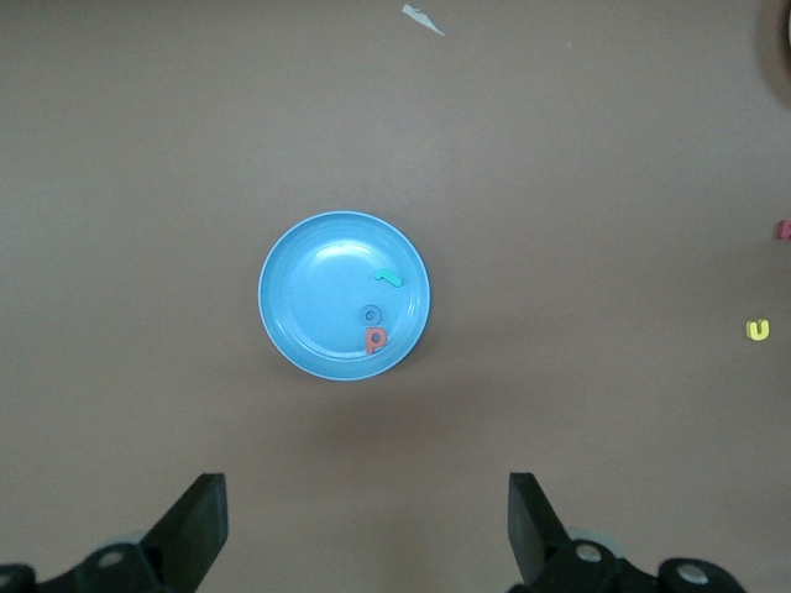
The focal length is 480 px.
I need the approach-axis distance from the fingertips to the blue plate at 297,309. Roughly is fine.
41 cm
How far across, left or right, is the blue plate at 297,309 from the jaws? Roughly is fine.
left: 11 cm
